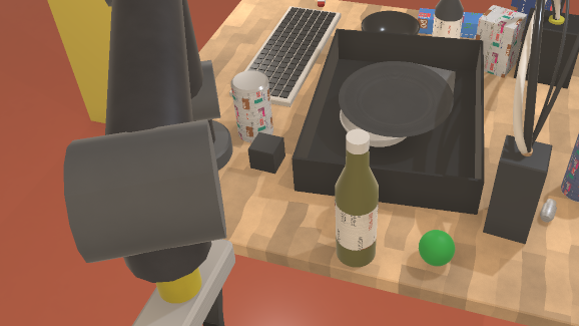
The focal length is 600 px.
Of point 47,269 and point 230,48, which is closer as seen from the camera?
point 230,48

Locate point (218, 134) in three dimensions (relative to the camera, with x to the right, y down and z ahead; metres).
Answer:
(-0.126, -0.051, 1.072)

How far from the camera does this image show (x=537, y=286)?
0.845 metres

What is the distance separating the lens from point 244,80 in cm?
103.9

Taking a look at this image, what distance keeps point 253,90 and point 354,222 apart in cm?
32.2

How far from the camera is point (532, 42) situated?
2.597ft

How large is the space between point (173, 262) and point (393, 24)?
3.240 feet

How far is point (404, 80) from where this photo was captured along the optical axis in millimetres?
1110

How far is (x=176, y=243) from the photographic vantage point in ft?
1.529

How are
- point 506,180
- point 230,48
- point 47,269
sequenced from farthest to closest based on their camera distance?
point 47,269 > point 230,48 > point 506,180

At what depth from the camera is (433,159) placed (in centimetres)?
103.8

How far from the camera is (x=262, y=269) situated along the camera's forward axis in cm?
199.2

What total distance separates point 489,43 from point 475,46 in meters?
0.028

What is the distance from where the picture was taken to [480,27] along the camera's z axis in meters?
1.164

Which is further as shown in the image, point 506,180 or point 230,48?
point 230,48

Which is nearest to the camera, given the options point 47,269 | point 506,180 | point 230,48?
point 506,180

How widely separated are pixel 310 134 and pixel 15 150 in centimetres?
184.8

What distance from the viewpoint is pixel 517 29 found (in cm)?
113.7

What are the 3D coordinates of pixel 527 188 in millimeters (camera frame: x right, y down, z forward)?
(332, 35, 823)

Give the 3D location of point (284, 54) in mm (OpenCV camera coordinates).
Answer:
(-10, -234, 1282)

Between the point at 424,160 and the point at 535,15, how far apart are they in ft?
1.066

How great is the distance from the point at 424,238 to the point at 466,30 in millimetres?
628
